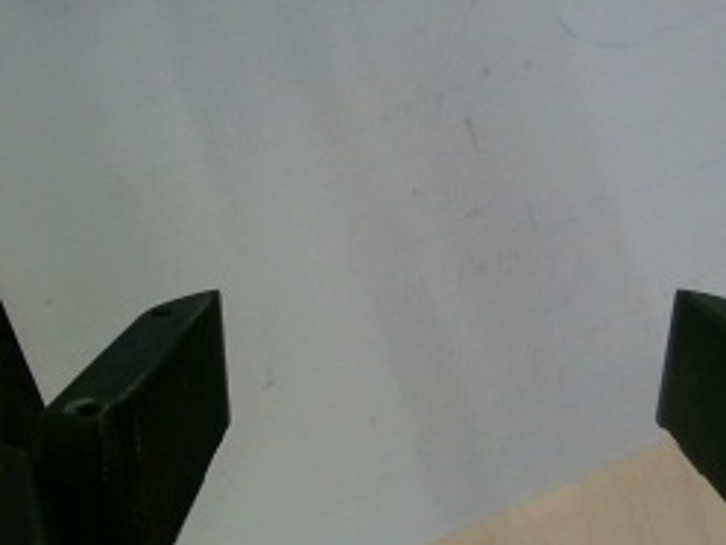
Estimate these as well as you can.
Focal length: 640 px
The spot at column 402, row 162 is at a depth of 31 centimeters.
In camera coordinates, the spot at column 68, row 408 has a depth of 7 centimeters.
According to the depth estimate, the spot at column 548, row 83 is 32 centimeters from the camera.
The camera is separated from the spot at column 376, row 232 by 31 centimeters.
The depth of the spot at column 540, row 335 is 31 centimeters.
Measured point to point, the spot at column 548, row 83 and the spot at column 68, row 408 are 30 centimeters apart.
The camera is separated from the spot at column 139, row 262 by 30 centimeters.
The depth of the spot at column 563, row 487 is 31 centimeters.
